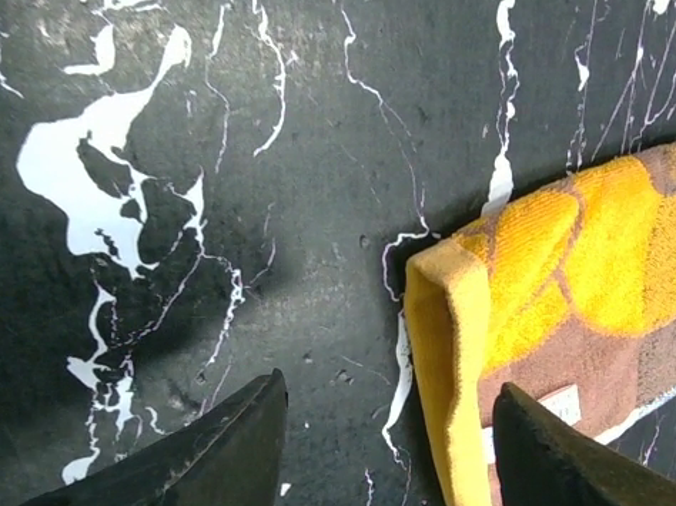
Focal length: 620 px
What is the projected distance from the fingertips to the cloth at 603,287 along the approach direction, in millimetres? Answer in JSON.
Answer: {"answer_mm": 83}
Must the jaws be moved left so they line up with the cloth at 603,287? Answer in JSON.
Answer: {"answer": false}
